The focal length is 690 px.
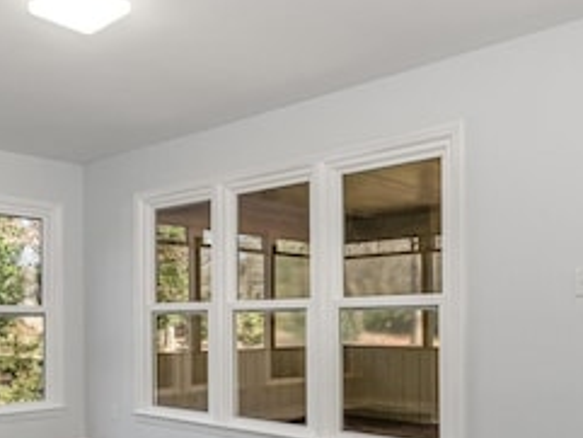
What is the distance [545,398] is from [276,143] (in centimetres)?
230

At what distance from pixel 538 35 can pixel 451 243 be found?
3.51 feet

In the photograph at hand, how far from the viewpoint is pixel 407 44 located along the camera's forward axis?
3.73 metres

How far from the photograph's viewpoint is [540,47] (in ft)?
11.9

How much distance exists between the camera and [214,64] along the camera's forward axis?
3.87m

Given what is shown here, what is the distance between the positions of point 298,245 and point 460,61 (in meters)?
1.46

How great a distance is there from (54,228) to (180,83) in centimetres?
230

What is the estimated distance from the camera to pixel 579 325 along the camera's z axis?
3.35 meters

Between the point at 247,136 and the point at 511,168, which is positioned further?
the point at 247,136

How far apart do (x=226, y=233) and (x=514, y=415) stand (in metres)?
2.32

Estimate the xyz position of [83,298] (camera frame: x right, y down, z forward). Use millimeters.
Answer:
(-1850, 712, 5857)

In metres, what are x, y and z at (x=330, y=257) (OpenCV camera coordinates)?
(0.22, 0.26, 4.33)

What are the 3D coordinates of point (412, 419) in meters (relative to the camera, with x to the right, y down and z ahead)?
(0.67, 1.16, 3.90)

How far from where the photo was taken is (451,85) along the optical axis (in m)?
3.92

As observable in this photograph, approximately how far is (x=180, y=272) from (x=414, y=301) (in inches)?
83.5

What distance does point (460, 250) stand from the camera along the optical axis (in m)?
3.76

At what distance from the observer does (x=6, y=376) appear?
5.29 m

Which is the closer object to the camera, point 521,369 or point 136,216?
point 521,369

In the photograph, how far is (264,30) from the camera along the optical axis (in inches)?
136

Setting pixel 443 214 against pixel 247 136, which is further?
pixel 247 136

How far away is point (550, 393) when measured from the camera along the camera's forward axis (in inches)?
133
